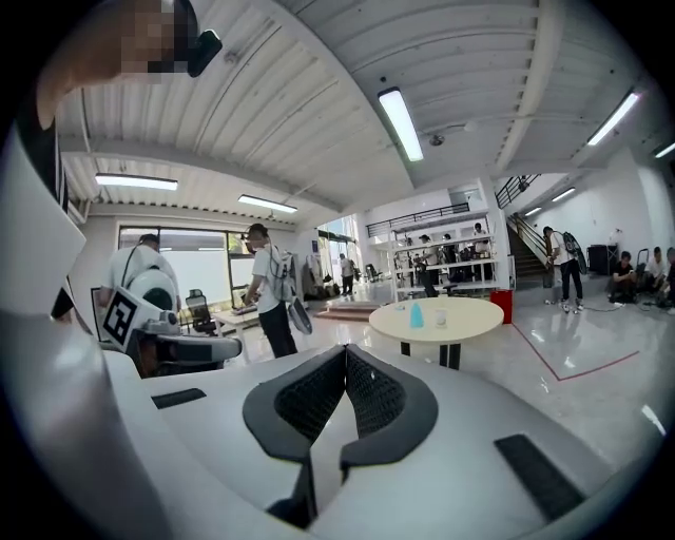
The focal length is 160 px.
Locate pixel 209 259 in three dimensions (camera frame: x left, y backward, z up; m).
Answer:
(3.349, -3.253, 0.218)

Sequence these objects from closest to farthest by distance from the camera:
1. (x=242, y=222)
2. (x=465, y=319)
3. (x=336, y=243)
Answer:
(x=465, y=319) → (x=242, y=222) → (x=336, y=243)

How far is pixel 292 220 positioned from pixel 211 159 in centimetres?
326.4

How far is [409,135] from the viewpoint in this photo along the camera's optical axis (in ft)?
4.50

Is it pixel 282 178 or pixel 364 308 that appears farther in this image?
pixel 364 308

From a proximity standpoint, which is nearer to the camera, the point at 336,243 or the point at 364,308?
the point at 364,308

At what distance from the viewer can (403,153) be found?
213.5 cm

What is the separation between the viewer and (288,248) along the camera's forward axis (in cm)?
493.1

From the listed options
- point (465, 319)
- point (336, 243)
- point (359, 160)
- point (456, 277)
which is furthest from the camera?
point (336, 243)

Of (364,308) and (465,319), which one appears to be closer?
(465,319)

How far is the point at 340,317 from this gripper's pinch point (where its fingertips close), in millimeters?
3863

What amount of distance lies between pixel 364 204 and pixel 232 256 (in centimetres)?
368.2

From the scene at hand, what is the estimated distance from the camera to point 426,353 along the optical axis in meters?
1.71

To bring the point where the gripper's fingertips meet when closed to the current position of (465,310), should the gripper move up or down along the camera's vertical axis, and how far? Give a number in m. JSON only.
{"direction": "down", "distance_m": 0.253}

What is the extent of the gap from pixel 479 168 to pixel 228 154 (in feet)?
14.27

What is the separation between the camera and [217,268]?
340.8 cm

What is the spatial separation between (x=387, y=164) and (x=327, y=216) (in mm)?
2374

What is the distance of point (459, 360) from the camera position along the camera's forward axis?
839mm

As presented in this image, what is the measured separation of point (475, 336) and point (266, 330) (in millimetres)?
1615

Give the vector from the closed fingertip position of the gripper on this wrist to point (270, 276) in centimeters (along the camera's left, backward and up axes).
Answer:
(67.3, -128.3, -2.2)

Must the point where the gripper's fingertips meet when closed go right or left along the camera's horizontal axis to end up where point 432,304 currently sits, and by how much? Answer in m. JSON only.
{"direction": "right", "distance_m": 0.814}

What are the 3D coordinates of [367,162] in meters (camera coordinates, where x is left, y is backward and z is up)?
(-0.390, -2.359, 1.771)

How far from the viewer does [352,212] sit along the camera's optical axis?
13.018ft

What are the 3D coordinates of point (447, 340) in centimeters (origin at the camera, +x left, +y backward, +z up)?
(-49.4, -64.4, -34.1)

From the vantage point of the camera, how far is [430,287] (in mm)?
2279

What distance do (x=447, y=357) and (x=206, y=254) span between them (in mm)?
4941

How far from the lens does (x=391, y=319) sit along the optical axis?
3.678ft
